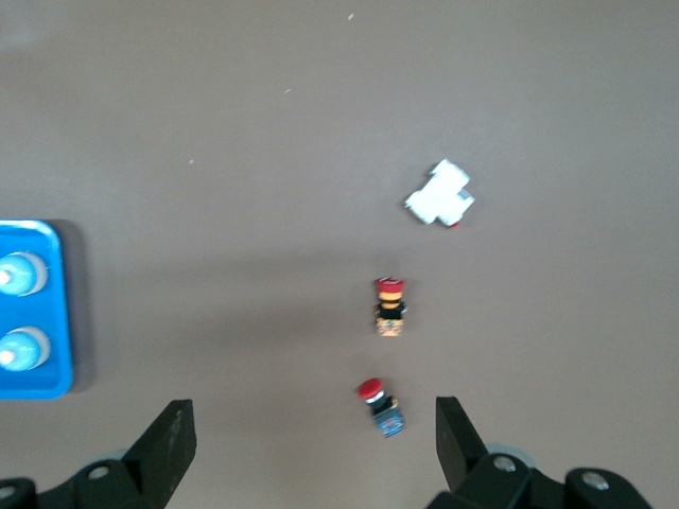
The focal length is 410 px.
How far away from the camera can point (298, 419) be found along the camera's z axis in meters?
0.616

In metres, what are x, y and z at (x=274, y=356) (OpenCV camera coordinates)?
(-0.100, 0.149, 0.605)

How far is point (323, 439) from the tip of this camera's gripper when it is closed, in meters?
0.504

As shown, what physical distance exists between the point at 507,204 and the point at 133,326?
57.1cm

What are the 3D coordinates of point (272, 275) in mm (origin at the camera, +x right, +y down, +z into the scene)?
(-100, 27, 591)

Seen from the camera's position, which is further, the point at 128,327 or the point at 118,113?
the point at 128,327

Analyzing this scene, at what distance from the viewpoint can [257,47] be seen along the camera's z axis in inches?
21.83

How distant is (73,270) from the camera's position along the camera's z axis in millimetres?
605

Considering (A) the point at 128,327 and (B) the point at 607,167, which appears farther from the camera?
(A) the point at 128,327

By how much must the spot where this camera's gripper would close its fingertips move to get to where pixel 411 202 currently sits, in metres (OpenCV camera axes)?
(0.101, -0.130, 0.372)

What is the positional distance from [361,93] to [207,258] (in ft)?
1.036

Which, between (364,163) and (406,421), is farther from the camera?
(406,421)

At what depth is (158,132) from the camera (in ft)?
1.882

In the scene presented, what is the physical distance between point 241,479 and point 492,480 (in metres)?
0.640

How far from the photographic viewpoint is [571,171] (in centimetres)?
55.5

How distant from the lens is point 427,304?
58.7 cm

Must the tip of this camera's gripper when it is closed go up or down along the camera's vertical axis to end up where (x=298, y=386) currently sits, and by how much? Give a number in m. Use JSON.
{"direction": "down", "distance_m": 0.134}

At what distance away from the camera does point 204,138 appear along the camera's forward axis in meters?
0.572

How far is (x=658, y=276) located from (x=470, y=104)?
0.355 m

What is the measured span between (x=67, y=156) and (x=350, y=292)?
45.0 cm

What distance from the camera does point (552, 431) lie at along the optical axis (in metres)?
0.601

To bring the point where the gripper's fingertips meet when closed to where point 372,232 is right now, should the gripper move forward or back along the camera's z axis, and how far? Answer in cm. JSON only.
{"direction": "forward", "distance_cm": 41.4}

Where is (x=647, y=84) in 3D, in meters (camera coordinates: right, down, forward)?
(0.403, -0.227, 0.537)

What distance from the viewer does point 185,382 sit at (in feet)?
2.023

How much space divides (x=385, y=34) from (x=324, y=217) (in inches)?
10.18
